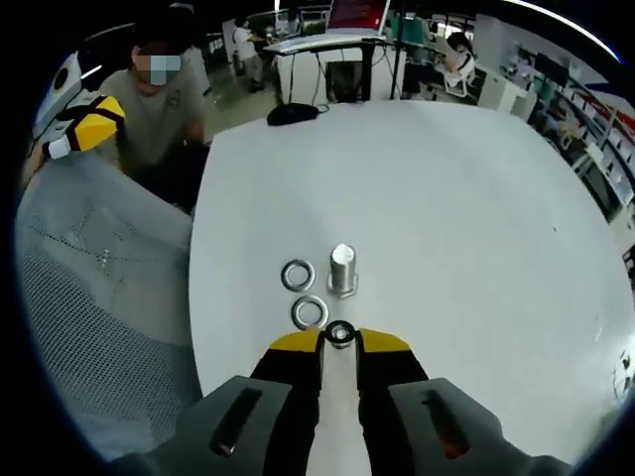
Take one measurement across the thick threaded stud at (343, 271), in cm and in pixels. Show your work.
Physical size: about 2.0 cm
Endpoints: (329, 271), (355, 271)
Size in pixels = 355 - 329 = 26 px
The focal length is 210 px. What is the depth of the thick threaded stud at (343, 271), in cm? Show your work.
Depth = focal length * physical size / size in pixels = 210 * 2.0 / 26 = 16.2 cm
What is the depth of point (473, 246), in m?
0.220
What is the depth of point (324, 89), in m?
1.646
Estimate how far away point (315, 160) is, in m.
0.313
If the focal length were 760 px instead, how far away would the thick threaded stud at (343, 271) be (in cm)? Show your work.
Depth = focal length * physical size / size in pixels = 760 * 2.0 / 26 = 58.5 cm
